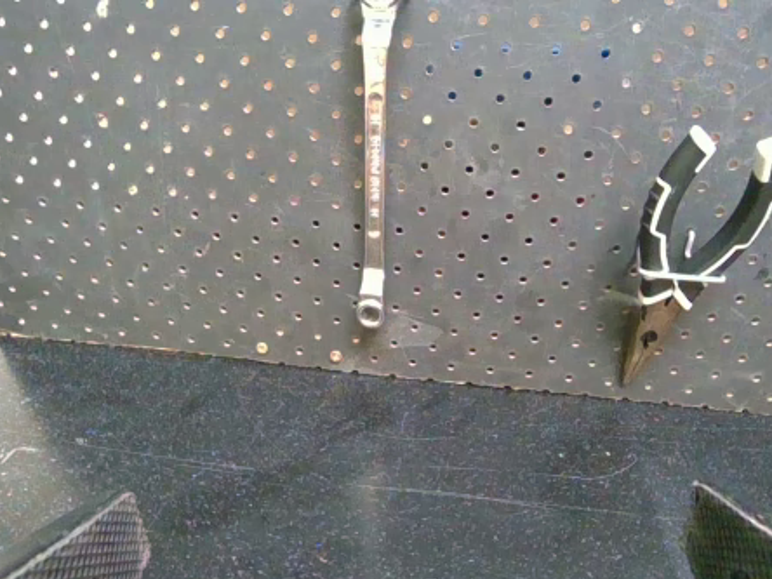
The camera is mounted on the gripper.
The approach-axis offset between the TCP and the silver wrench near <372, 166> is 253 millimeters.
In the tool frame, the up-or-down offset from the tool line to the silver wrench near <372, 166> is 6 millimeters up.
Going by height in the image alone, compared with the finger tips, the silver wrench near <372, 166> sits higher.
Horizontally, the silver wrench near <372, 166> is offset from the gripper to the left.
